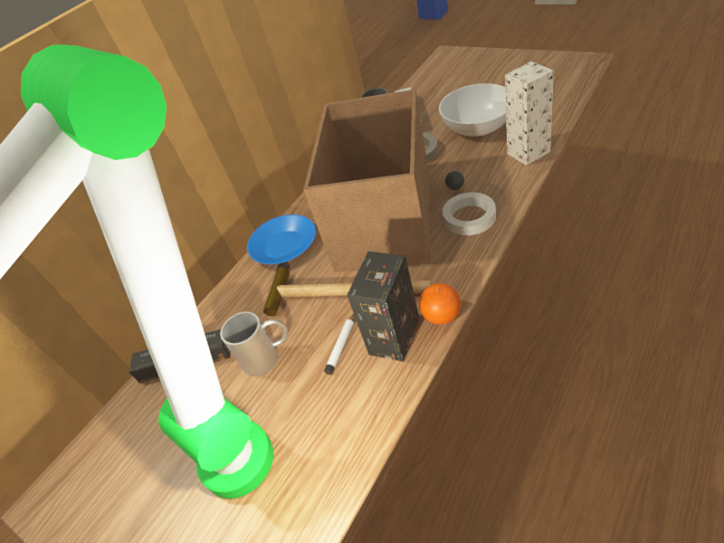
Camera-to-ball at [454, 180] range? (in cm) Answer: 117 cm
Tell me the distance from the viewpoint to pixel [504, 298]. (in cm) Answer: 185 cm
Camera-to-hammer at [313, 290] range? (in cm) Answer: 105 cm
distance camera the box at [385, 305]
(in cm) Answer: 81 cm
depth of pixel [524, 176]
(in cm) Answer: 118 cm
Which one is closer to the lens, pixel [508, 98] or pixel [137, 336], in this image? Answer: pixel [508, 98]
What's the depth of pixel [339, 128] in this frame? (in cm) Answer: 119 cm
